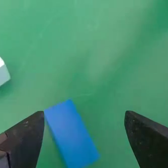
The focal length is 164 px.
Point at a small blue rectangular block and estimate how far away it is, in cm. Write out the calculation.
Pixel: (71, 134)
Edge pixels: (56, 105), (85, 167)
Span in pixels = √((85 − 56)² + (167 − 105)²) = 68 px
Actual span ≈ 6.0 cm
Depth = focal length × actual span ÷ span in pixels = 164 × 6.0 ÷ 68 = 14.5 cm
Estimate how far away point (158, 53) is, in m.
0.204
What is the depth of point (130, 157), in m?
0.154
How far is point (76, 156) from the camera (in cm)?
14.1
